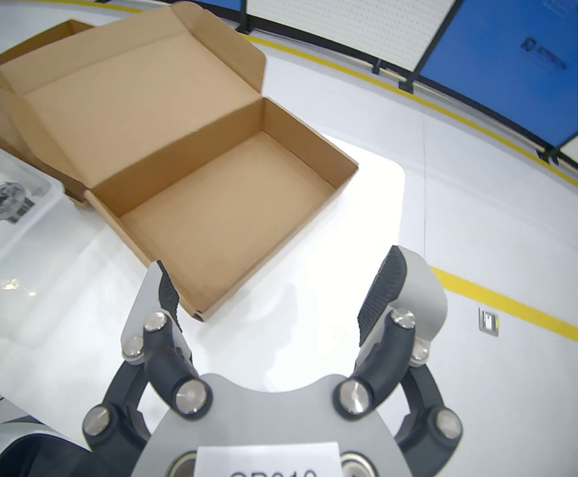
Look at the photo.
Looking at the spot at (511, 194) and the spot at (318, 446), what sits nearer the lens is the spot at (318, 446).
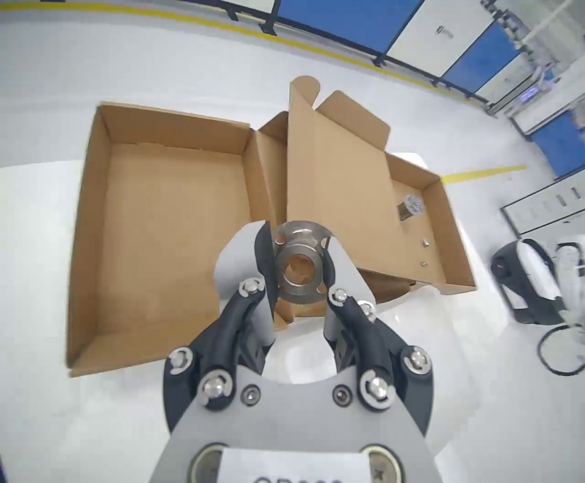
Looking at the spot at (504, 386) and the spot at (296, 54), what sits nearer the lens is the spot at (504, 386).
